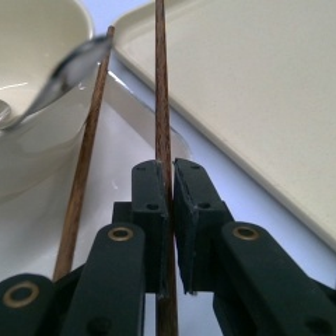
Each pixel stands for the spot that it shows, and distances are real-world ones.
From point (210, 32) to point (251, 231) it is 20.1 centimetres.
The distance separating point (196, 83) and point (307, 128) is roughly 7.3 centimetres.
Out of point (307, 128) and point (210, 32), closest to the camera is point (307, 128).
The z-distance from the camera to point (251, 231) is 7.4 centimetres.
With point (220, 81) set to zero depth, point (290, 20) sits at 4.2 centimetres.
